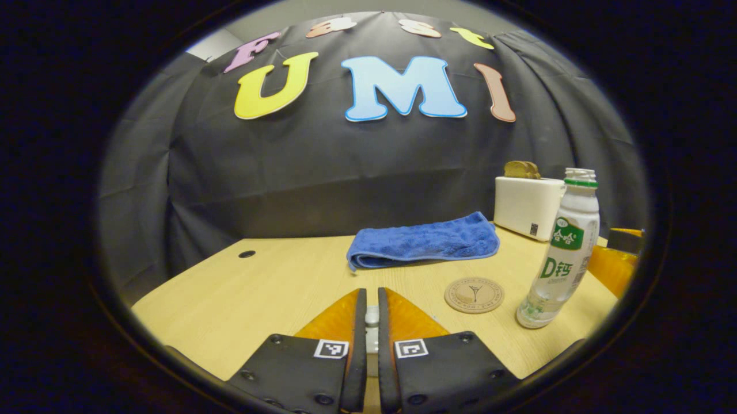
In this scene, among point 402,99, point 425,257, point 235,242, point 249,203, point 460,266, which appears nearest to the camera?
point 460,266

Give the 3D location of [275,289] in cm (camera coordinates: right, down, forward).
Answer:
(-18.2, 17.7, 28.9)

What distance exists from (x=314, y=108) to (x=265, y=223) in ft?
1.591

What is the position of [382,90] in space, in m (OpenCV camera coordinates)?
(0.043, -0.432, 0.466)

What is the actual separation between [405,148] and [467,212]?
30.2 cm

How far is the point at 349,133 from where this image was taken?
0.508 meters

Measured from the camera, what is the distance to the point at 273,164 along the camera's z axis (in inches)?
20.81

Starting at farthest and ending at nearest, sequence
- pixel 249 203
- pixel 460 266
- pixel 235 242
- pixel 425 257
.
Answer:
pixel 235 242
pixel 249 203
pixel 425 257
pixel 460 266

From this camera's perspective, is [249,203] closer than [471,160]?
No

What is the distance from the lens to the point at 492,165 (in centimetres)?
47.9

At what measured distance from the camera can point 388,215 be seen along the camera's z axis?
1.823 ft

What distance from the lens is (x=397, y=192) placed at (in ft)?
1.763

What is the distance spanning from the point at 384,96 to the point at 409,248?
0.511 m

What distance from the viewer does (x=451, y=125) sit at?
0.469 m

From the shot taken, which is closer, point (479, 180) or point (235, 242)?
point (479, 180)

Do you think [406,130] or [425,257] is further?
[406,130]

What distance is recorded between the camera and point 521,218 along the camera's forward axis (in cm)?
34.3

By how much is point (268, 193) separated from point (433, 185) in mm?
534

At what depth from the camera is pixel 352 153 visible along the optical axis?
520 mm

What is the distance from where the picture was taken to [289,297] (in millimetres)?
266

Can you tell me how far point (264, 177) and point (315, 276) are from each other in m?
0.417

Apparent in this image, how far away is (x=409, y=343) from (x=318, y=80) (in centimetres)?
74.2

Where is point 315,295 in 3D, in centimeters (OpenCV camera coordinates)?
(-9.4, 17.1, 27.5)
